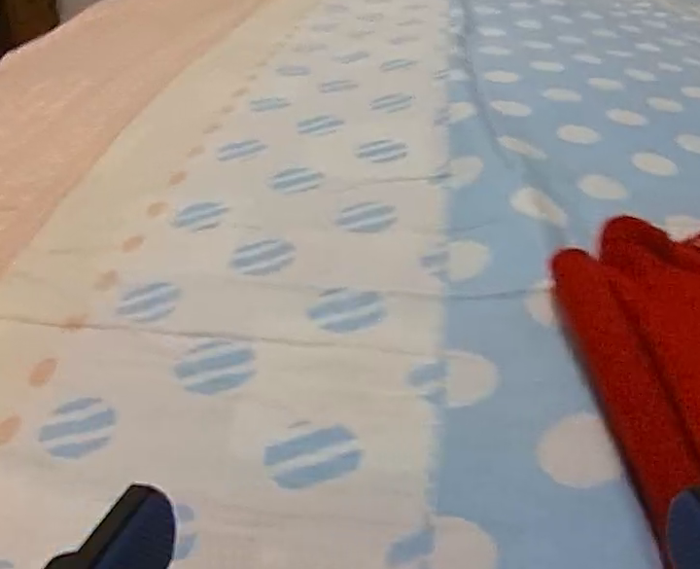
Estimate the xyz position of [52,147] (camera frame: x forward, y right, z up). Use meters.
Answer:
(0.382, -0.214, 0.099)

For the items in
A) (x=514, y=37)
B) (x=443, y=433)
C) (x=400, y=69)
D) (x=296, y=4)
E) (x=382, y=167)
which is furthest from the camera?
(x=296, y=4)

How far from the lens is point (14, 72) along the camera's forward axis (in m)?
0.57

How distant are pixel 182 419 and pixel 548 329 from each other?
0.14m

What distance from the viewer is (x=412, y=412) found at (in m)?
0.20

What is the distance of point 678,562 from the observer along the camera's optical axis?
8.7 centimetres

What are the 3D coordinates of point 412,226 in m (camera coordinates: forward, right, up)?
(0.287, 0.030, 0.028)

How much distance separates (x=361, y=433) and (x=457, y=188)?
0.17 metres

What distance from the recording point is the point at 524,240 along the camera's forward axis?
0.878ft

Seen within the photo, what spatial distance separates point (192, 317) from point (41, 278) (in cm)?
9.2

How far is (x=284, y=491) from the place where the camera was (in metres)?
0.17

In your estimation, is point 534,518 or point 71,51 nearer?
point 534,518

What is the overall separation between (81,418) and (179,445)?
43mm

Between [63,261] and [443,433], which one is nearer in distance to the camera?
[443,433]

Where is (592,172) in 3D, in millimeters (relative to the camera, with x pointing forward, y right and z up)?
(326, 141, 68)

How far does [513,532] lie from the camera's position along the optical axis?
6.22 inches

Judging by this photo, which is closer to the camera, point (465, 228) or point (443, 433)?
point (443, 433)

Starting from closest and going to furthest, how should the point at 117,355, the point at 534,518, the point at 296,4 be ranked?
the point at 534,518
the point at 117,355
the point at 296,4

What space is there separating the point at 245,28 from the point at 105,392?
0.49m

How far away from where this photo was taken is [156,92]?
44.7 cm

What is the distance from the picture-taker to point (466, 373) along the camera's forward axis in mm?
210

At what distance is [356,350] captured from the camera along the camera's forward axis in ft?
0.73

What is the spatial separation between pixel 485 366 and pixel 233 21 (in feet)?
1.82
